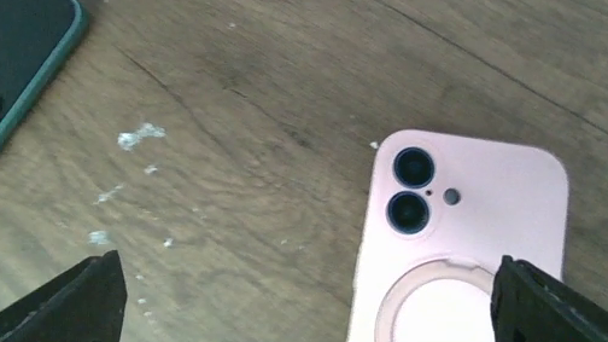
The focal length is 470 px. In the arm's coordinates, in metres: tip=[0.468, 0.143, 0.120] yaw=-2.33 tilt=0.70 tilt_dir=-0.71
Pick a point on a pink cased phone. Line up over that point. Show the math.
Pink cased phone: pixel (457, 203)
Going straight down, the gripper lands at: (326, 266)
Gap right in the picture ≈ 0.052 m
Gap up in the picture ≈ 0.024 m
Picture right, in the arm's axes = (cos(yaw), sin(yaw)) = (cos(-2.33), sin(-2.33)) = (-0.688, -0.725)
Picture up, in the arm's axes = (-sin(yaw), cos(yaw)) = (0.725, -0.688)
Move = gap right · picture right + gap up · picture up = 0.052 · (-0.688, -0.725) + 0.024 · (0.725, -0.688) = (-0.018, -0.054) m
Target = tip + move = (0.468, 0.143) + (-0.018, -0.054) = (0.450, 0.089) m
Length of the move = √((-0.018)² + (-0.054)²) = 0.057 m
Lined up to begin with (within 0.02 m)? 0.057 ≥ 0.02, so no
